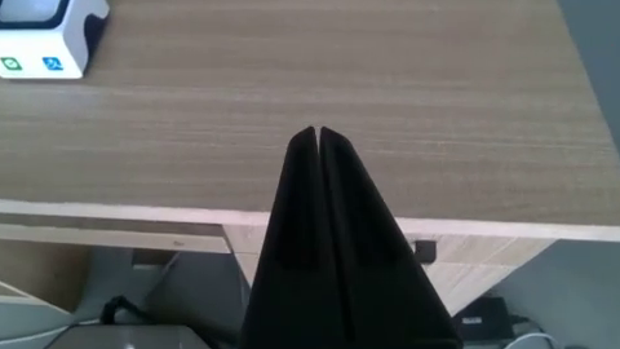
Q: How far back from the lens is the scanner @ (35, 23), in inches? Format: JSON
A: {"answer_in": 15.5}
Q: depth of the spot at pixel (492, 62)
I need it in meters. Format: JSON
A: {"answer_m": 0.463}
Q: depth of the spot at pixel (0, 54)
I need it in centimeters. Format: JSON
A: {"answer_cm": 40.4}
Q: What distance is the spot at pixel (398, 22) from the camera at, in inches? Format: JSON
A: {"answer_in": 19.3}
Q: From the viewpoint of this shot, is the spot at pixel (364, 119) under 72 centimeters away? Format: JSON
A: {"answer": true}
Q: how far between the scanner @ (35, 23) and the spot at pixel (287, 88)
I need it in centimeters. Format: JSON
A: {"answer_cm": 25.9}
